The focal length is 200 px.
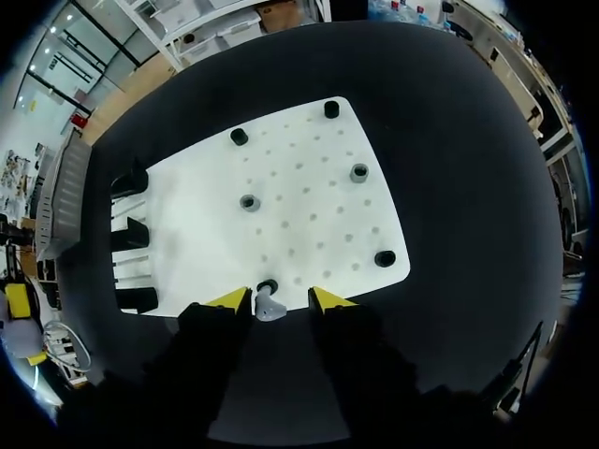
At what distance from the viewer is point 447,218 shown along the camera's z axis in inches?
4.71

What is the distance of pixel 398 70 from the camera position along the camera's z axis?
149 mm

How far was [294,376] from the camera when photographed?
121mm

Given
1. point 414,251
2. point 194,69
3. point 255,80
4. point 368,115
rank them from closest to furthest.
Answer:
point 414,251, point 368,115, point 255,80, point 194,69

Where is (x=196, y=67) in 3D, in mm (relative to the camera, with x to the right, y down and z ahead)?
(-139, -229, 211)

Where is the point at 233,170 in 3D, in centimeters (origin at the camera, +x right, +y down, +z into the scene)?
(-4.4, -3.9, 15.4)

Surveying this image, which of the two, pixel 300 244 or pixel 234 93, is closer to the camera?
pixel 300 244

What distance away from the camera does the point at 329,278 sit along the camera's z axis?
12.6 centimetres

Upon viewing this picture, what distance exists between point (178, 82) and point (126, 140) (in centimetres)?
11.9

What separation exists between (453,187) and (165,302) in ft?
0.904

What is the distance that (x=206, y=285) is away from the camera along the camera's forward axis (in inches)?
5.57

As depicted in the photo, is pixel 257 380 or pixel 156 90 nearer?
pixel 257 380

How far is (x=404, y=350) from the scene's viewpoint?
10.8 centimetres

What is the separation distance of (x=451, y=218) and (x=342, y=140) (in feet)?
0.362

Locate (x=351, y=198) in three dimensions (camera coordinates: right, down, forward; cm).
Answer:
(4.4, -1.4, 13.3)

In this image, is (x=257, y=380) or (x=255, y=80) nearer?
(x=257, y=380)

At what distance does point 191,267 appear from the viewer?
0.146 m

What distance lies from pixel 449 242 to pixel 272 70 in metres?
0.242

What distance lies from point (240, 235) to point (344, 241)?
7.5cm

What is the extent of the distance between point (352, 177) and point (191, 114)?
189 millimetres

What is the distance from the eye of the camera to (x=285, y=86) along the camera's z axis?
0.549 feet

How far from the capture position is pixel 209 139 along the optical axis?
0.544 ft

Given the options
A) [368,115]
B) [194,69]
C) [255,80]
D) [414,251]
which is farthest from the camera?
[194,69]
